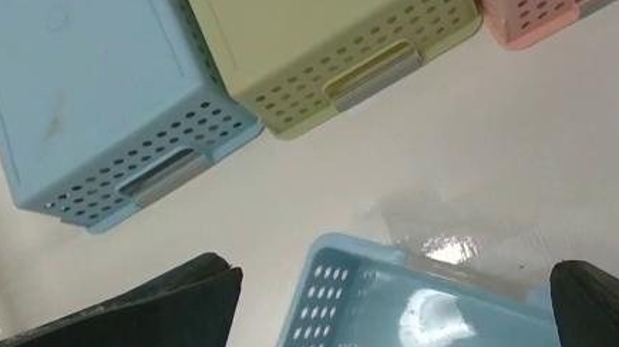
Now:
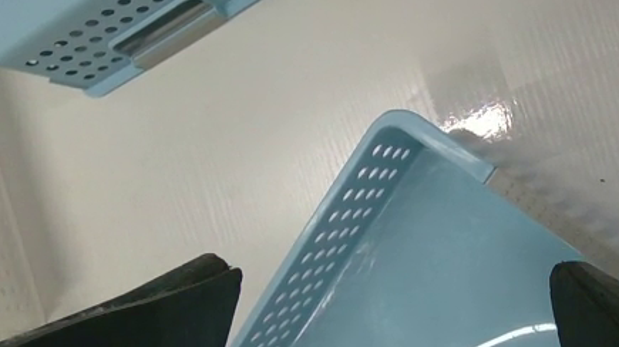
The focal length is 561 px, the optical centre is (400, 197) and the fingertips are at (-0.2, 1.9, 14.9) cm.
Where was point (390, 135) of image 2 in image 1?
[328, 256]
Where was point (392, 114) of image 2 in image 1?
[326, 237]
